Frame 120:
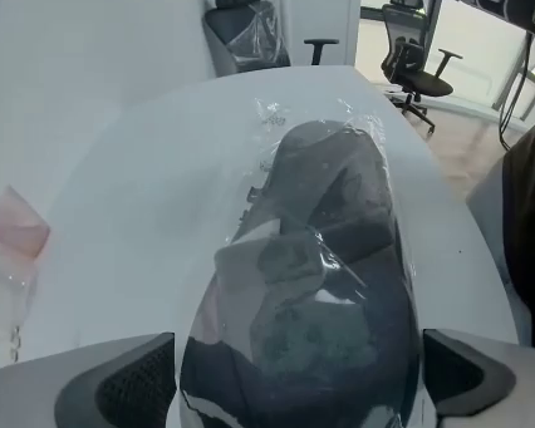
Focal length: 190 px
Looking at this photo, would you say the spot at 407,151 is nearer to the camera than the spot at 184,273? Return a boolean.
False

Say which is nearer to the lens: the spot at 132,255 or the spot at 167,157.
spot at 132,255

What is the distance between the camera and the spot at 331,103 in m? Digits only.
0.240

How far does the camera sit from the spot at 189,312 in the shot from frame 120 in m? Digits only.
0.108

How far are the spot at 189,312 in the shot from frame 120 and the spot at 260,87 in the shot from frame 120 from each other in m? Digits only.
0.358

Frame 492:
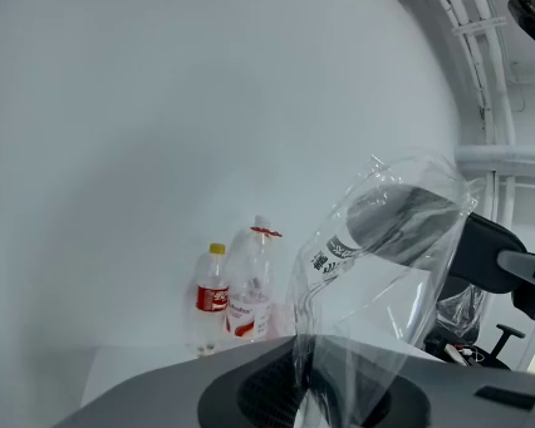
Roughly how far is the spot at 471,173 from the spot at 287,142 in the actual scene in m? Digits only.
2.251

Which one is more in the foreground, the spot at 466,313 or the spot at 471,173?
spot at 466,313

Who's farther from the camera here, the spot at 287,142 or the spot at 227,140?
spot at 287,142

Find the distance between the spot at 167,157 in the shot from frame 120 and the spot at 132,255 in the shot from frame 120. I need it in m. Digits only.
0.130

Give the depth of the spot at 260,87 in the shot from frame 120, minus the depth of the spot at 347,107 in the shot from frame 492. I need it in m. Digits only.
-0.194

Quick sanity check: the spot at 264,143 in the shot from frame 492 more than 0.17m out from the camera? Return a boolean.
True

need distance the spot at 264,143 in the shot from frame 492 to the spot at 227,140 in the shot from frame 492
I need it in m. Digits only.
0.079

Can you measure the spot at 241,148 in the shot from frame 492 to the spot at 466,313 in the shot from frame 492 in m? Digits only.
1.800

